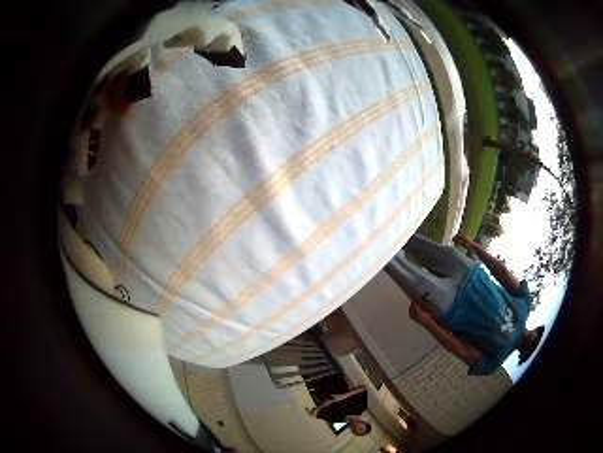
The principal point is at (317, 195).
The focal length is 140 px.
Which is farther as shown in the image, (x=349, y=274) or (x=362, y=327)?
(x=362, y=327)

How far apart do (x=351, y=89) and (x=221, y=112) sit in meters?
0.099

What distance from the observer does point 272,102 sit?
76 mm

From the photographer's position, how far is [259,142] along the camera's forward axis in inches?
3.29

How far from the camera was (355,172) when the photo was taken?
0.123m

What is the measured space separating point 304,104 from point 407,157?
0.136m

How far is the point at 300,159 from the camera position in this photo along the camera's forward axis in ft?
0.325

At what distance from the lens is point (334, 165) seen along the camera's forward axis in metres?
0.112

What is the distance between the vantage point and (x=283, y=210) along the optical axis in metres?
0.109

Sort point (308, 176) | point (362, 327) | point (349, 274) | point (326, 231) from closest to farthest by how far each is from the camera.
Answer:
point (308, 176)
point (326, 231)
point (349, 274)
point (362, 327)

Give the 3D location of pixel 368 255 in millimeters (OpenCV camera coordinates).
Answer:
(76, 65, 185)

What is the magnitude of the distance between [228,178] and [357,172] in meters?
0.105

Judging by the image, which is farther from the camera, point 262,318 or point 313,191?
point 262,318

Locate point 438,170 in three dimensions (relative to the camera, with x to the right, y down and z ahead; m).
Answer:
(0.218, -0.068, 0.193)

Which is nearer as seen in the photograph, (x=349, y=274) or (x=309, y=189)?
(x=309, y=189)

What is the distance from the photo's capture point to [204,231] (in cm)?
8.8

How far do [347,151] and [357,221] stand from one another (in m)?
0.074

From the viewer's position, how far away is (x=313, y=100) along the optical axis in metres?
0.085

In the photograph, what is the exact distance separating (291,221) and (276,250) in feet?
0.097

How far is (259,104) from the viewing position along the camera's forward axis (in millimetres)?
74

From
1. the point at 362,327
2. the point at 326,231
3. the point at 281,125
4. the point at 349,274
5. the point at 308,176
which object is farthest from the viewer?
the point at 362,327

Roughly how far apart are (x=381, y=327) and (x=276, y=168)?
1.673 meters

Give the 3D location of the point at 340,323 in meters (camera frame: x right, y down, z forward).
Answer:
(0.461, 2.016, 2.053)
